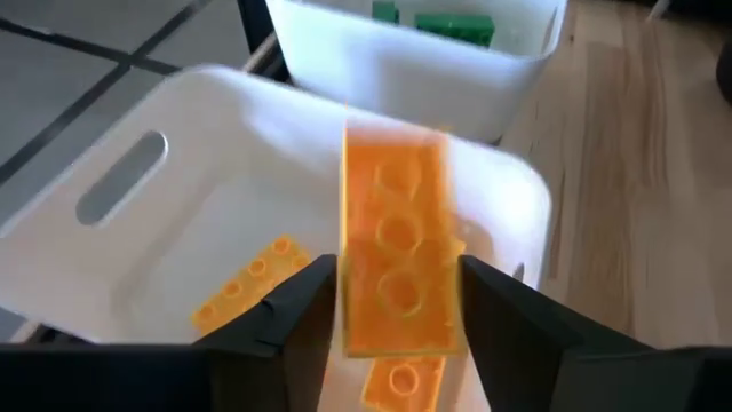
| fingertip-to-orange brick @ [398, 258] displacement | 0.2 centimeters left, 0.7 centimeters up, 0.4 centimeters back |
